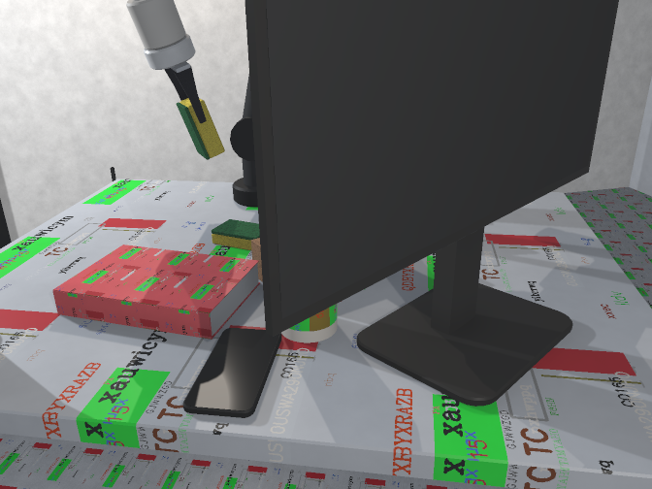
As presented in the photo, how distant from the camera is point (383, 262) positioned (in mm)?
488

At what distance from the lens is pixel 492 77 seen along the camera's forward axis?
534 mm

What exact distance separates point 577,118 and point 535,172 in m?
0.112

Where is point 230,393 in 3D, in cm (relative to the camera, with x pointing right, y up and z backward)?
(-9.3, -14.5, -54.9)

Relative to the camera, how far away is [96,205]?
1096 mm

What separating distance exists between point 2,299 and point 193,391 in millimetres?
366

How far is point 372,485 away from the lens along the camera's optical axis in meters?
1.452

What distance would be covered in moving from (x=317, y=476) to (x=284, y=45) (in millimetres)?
1349

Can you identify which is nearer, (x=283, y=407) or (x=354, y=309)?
(x=283, y=407)

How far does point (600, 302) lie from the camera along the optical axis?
2.370ft

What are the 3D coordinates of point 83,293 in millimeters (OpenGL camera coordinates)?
(-295, -60, -685)

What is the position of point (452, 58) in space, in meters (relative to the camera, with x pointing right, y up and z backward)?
(0.107, 0.157, -0.480)

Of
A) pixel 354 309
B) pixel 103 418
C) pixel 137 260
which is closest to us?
pixel 103 418

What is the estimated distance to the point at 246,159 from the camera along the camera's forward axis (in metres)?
1.043

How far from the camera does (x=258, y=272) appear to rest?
30.94 inches

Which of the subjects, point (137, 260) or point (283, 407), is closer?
point (283, 407)

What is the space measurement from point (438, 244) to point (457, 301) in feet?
0.362

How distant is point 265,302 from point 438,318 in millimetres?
294

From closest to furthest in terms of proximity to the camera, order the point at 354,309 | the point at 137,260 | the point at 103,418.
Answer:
the point at 103,418 → the point at 354,309 → the point at 137,260

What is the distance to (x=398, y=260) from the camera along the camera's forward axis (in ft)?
1.651

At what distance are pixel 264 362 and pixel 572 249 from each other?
53.6 cm

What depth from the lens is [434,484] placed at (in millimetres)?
1454
